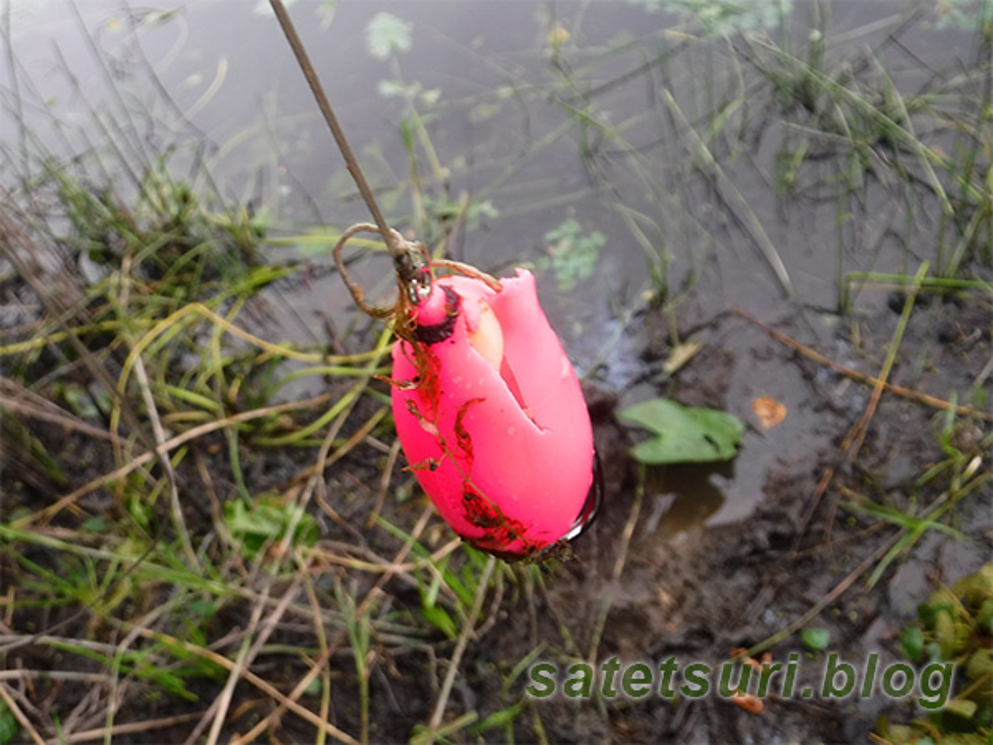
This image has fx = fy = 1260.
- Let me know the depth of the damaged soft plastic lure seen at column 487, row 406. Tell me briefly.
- Roughly 19.3 cm from the viewpoint.
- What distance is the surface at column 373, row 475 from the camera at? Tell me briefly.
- Around 27.0 cm.
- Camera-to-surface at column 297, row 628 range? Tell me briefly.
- It's 24.9 cm away.
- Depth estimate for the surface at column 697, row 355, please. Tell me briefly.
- The surface at column 697, row 355 sits about 26.7 cm away.
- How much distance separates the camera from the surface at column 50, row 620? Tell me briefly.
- Roughly 26.4 cm from the viewpoint.
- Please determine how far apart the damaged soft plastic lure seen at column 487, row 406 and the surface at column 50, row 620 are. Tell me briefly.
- I get 12.5 cm.
